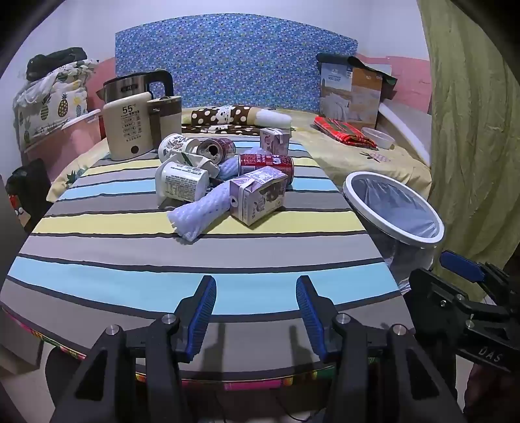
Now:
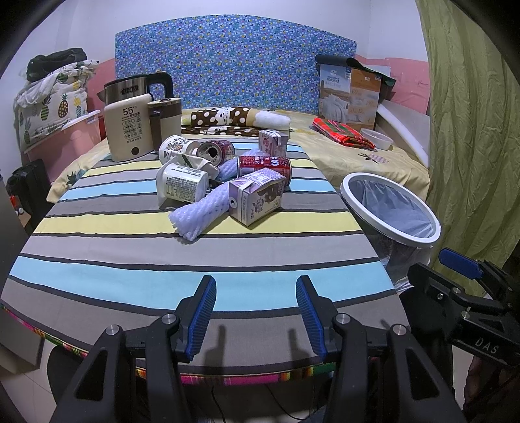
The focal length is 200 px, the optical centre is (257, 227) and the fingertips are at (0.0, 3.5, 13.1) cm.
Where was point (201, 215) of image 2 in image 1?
[201, 214]
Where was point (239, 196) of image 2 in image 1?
[240, 194]
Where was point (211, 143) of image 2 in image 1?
[211, 141]
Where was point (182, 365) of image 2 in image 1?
[183, 369]
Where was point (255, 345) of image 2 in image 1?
[256, 348]
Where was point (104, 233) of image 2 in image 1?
[102, 233]
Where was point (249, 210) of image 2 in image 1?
[251, 209]
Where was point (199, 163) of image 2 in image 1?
[199, 161]
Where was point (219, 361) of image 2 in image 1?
[219, 366]
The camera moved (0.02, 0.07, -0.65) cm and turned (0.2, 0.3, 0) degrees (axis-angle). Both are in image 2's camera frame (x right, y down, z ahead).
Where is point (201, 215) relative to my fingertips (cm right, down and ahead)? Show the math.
In image 1: (201, 214)
Lens distortion: small
Corrected for the turn = (201, 214) rotated by (-0.2, -0.3, 0) degrees = (200, 215)
Shift in x = 200 - 201 = -1 px, too small to triangulate
Estimated depth: about 22.4 cm
Right of the camera: about -6.4 cm
Down from the camera: about -1.5 cm
Offset = (right, down, depth) - fingertips = (-6.4, -1.5, 22.4) - (0.0, 3.5, 13.1) = (-6.4, -5.0, 9.3) cm
Between the fingers? no
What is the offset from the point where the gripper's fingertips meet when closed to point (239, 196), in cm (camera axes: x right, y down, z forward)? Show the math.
In image 1: (240, 194)
Lens distortion: small
Corrected for the turn = (240, 194) rotated by (-0.2, -0.3, 0) degrees = (239, 195)
Shift in y = 195 - 196 = -1 px, too small to triangulate
Estimated depth: about 23.4 cm
Right of the camera: about -2.1 cm
Down from the camera: about -3.8 cm
Offset = (right, down, depth) - fingertips = (-2.1, -3.8, 23.4) - (0.0, 3.5, 13.1) = (-2.1, -7.3, 10.3) cm
Between the fingers? no
